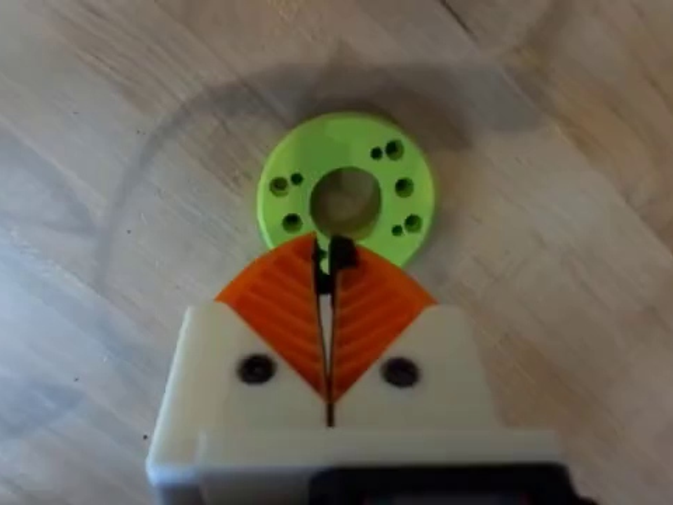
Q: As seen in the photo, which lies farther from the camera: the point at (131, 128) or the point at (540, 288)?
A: The point at (540, 288).
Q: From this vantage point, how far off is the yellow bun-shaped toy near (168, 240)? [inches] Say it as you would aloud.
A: Not found.
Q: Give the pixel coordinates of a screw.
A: (342, 253)
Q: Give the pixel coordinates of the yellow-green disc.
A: (345, 201)
